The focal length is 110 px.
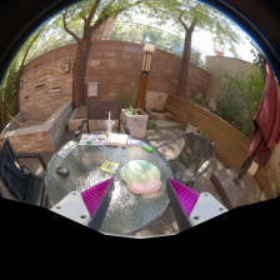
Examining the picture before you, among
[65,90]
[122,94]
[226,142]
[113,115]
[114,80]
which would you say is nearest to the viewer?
[113,115]

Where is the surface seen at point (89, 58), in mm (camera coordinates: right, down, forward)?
(-1568, -2514, 2353)

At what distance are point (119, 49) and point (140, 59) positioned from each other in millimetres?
811

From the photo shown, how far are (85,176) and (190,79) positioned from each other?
5.029 meters

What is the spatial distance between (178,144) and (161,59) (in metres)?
3.074

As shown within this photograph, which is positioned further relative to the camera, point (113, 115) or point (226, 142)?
point (226, 142)

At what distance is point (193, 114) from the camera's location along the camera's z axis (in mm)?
2802

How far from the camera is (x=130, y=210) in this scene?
1.322 feet

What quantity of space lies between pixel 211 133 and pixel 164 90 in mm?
2450

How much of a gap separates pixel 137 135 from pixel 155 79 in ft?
8.060

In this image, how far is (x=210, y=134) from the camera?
7.632 feet

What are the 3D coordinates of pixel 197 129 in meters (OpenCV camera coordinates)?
(1.540, -0.274, 2.617)

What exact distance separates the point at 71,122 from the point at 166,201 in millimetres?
2380

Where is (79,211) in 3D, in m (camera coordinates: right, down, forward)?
(-0.053, 0.062, 0.067)

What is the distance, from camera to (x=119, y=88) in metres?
3.293

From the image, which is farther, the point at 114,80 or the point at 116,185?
the point at 114,80

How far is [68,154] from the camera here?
0.613 metres

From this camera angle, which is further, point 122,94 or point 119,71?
point 122,94

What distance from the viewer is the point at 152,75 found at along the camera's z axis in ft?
11.049

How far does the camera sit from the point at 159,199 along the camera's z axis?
468 millimetres

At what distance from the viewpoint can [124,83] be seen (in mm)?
3257

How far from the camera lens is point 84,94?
2.968m

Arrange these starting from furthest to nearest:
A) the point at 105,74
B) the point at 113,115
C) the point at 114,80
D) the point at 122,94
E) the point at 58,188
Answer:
the point at 122,94, the point at 114,80, the point at 105,74, the point at 113,115, the point at 58,188
